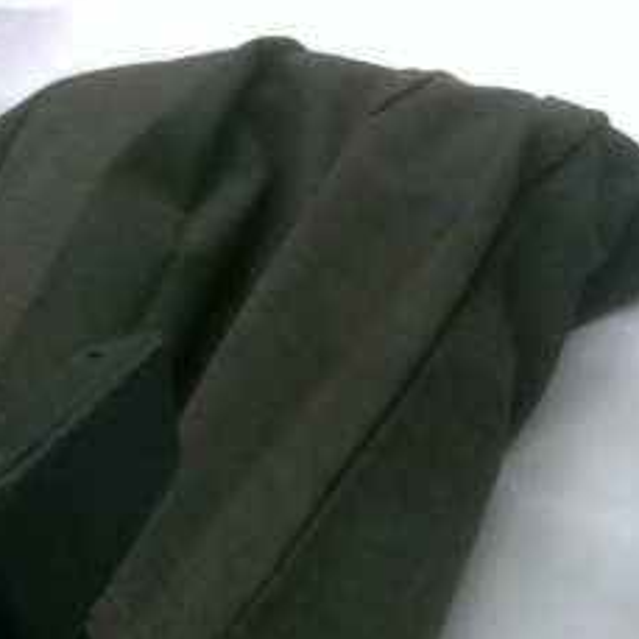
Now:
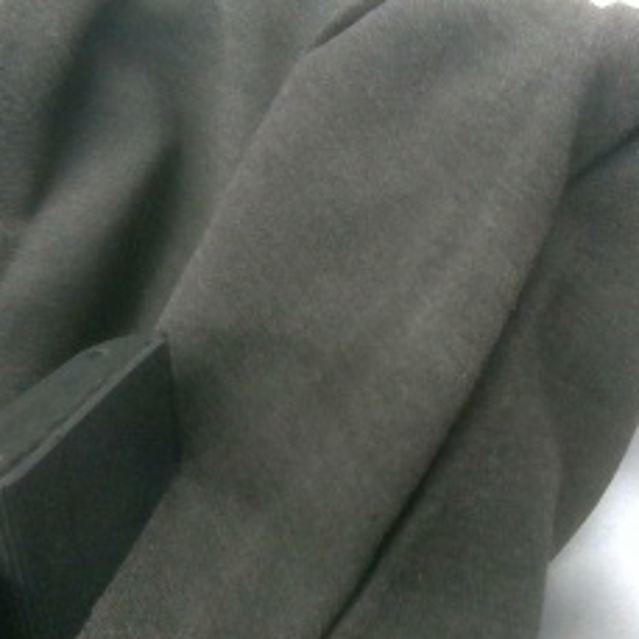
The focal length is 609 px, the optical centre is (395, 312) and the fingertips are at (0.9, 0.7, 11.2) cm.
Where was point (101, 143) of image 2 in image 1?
[233, 175]
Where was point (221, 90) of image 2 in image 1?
[305, 147]
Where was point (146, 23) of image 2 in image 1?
[260, 107]
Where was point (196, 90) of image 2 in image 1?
[287, 148]
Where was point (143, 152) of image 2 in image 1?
[256, 182]
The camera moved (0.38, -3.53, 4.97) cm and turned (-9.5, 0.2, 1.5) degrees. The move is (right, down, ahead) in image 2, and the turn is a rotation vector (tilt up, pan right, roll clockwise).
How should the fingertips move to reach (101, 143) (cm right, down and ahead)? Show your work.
Match in image 1: (233, 175)
Lens distortion: small
Corrected for the turn = (233, 175) rotated by (9.5, -0.2, -1.5) degrees = (217, 68)
Shift in x = 217 - 101 = 116 px
Pixels from centre = 217 - 395 = -178 px
Depth = (focal length * move right - pixels from centre * move ahead) / shift = (609 * 0.38 - (-178) * 4.97) / 116 = (231.42 - (-884.66)) / 116 = 1116.08 / 116 = 9.6 cm
Right of the camera = (x - centre x) * depth / focal length = (101 - 395) * 9.6 / 609 = -4.6 cm
Down from the camera = (y - centre y) * depth / focal length = (143 - 312) * 9.6 / 609 = -2.7 cm
Offset = (right, down, depth) - fingertips = (-4.6, -2.7, 9.6) - (0.9, 0.7, 11.2) = (-5.5, -3.4, -1.6) cm
Is that point where the fingertips would close? no
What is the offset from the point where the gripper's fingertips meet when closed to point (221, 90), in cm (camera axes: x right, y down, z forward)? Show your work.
Match in image 1: (305, 147)
Lens distortion: small
Corrected for the turn = (305, 147) rotated by (9.5, -0.2, -1.5) degrees = (291, 35)
Shift in x = 291 - 221 = 70 px
Pixels from centre = 291 - 395 = -104 px
Depth = (focal length * move right - pixels from centre * move ahead) / shift = (609 * 0.38 - (-104) * 4.97) / 70 = (231.42 - (-516.88)) / 70 = 748.3 / 70 = 10.7 cm
Right of the camera = (x - centre x) * depth / focal length = (221 - 395) * 10.7 / 609 = -3.1 cm
Down from the camera = (y - centre y) * depth / focal length = (90 - 312) * 10.7 / 609 = -3.9 cm
Offset = (right, down, depth) - fingertips = (-3.1, -3.9, 10.7) - (0.9, 0.7, 11.2) = (-4.0, -4.6, -0.5) cm
Is that point where the fingertips would close? no
